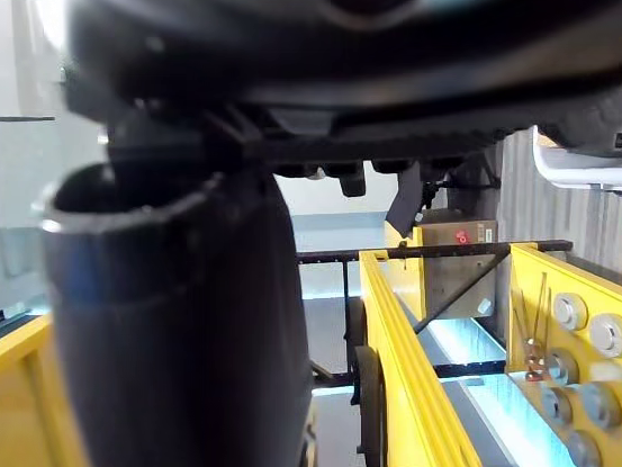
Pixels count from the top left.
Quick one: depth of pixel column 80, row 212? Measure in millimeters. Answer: approx. 46 mm
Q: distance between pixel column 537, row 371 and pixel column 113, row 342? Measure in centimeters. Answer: approx. 121.8 cm
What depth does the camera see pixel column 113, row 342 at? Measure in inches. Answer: approx. 1.6 in
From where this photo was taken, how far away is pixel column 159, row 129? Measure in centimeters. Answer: approx. 5.0 cm
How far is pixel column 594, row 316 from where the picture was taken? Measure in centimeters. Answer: approx. 72.0 cm
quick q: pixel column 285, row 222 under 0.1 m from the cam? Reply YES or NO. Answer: YES
